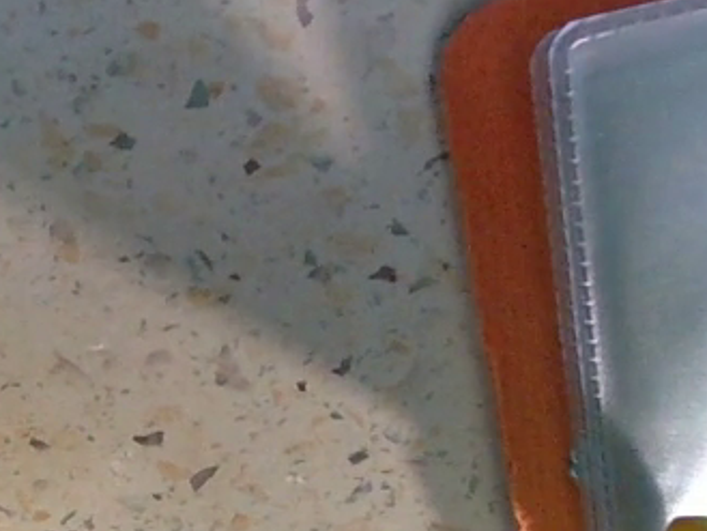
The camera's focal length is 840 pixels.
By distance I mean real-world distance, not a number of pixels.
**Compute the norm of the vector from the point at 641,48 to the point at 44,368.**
About 2.7 inches

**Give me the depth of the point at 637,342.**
About 3.8 inches

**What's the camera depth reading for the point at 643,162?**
About 3.5 inches

